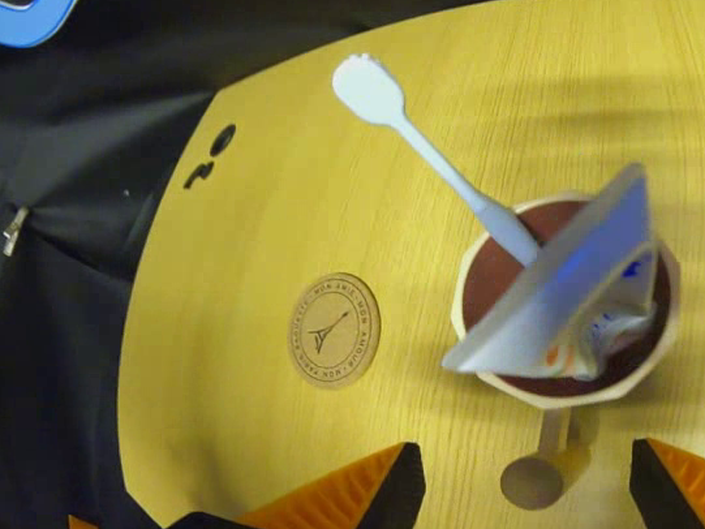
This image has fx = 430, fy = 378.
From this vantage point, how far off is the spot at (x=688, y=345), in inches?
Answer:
The camera sees the spot at (x=688, y=345) at a depth of 6.1 in.
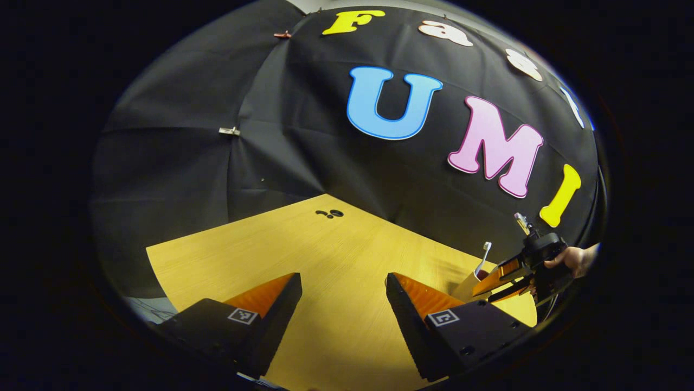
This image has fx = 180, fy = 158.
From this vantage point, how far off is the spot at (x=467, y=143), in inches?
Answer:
The camera sees the spot at (x=467, y=143) at a depth of 17.3 in.
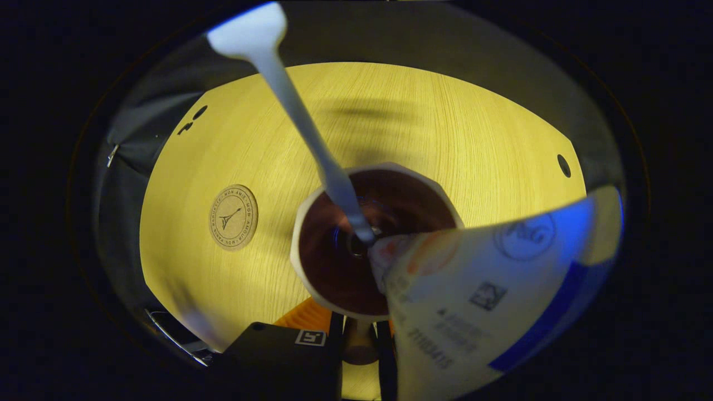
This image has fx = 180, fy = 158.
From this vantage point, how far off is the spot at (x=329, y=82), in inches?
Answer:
The camera sees the spot at (x=329, y=82) at a depth of 9.1 in.
